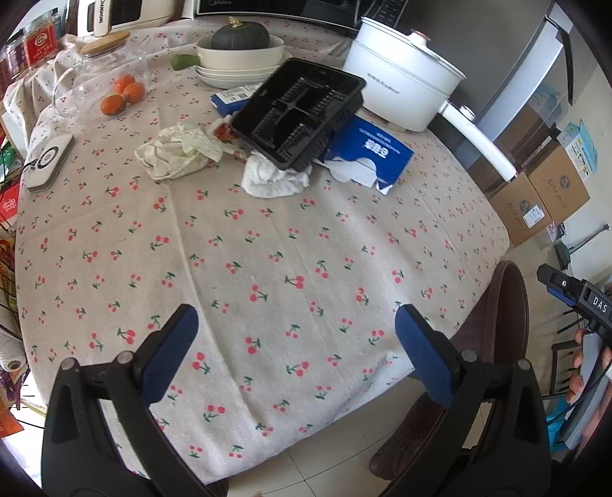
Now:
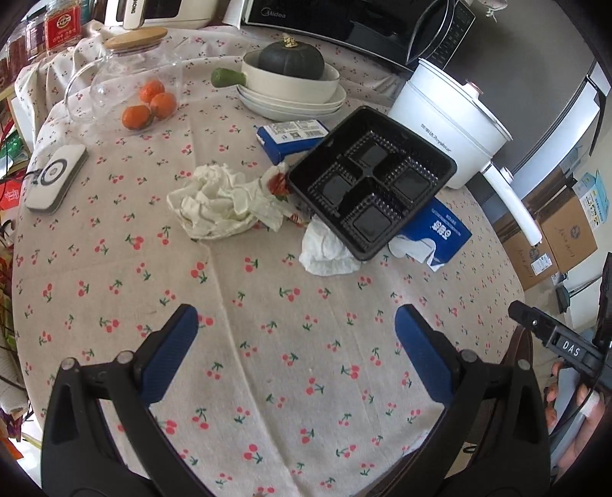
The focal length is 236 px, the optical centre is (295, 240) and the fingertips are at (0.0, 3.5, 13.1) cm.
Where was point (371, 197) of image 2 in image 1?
[300, 127]
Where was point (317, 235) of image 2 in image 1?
[254, 162]
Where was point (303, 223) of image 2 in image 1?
[245, 157]
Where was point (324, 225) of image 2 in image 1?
[259, 154]
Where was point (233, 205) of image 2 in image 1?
[181, 146]
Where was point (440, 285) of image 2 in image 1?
[393, 207]
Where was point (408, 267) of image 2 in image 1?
[353, 190]
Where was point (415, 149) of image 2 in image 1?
[339, 83]
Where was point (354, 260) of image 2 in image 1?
[294, 184]
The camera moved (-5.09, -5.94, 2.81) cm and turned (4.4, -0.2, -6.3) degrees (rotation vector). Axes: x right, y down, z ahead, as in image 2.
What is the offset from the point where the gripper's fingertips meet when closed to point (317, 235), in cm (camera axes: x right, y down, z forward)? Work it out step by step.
Same point in image 1: (254, 162)
Lens distortion: too large to triangulate
Depth ≈ 20.0 cm
Right of the camera = (x - centre x) × depth / focal length = (317 - 295) × 20.0 / 236 = 1.9 cm
Down from the camera = (y - centre y) × depth / focal length = (235 - 240) × 20.0 / 236 = -0.4 cm
Offset = (right, down, depth) - fingertips = (1.9, -0.4, 20.0) - (0.0, 3.5, 13.1) = (1.9, -3.9, 6.9) cm
Between the fingers? no
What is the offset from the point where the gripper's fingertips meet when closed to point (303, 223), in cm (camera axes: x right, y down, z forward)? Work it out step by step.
Same point in image 1: (245, 157)
Lens distortion: too large to triangulate
Depth ≈ 21.4 cm
Right of the camera = (x - centre x) × depth / focal length = (303 - 295) × 21.4 / 236 = 0.7 cm
Down from the camera = (y - centre y) × depth / focal length = (223 - 240) × 21.4 / 236 = -1.5 cm
Offset = (right, down, depth) - fingertips = (0.7, -1.5, 21.4) - (0.0, 3.5, 13.1) = (0.7, -5.0, 8.3) cm
Between the fingers? no
